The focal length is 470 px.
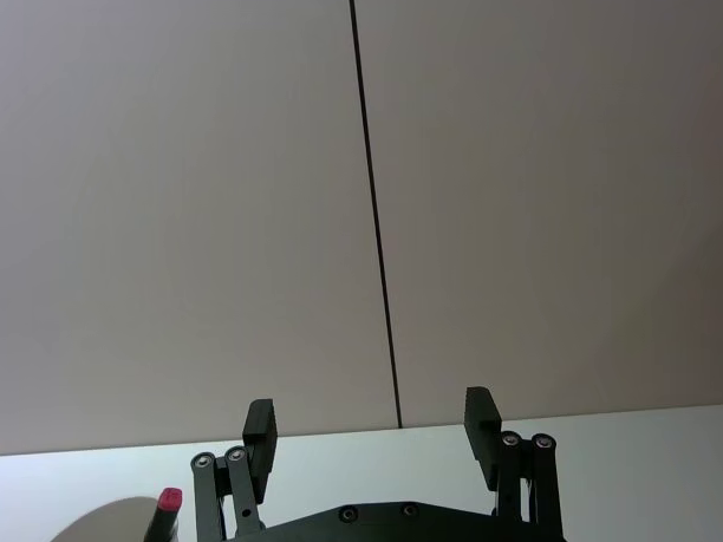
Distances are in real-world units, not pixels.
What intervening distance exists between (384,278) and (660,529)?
32.1 centimetres

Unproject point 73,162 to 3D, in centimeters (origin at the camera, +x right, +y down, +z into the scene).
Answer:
(-27.7, -10.5, 44.3)

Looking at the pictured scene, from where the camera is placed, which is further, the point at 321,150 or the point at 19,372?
the point at 19,372

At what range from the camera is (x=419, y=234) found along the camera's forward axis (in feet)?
1.510

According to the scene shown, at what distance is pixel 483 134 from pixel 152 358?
1.392ft

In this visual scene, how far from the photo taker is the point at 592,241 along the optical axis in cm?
45.9

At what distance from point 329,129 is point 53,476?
19.65 inches

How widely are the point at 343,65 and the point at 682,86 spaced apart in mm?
296

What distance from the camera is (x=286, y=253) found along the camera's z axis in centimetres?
47.1

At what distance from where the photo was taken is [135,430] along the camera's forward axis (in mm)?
559

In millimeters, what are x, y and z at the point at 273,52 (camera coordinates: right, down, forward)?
(-77, -191, 404)

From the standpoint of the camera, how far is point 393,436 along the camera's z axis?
532 mm

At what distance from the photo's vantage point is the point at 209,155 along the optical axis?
437 mm

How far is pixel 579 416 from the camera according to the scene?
1.749ft

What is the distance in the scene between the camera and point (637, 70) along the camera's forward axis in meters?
0.399

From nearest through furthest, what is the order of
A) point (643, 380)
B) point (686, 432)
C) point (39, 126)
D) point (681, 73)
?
point (681, 73), point (39, 126), point (686, 432), point (643, 380)

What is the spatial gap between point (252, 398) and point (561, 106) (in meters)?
0.442

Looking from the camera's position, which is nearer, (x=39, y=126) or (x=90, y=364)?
(x=39, y=126)

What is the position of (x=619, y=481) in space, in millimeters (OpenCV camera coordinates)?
(238, 194, 426)

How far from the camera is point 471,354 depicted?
509mm

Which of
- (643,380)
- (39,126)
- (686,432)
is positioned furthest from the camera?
(643,380)

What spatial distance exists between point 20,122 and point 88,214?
10.0 centimetres
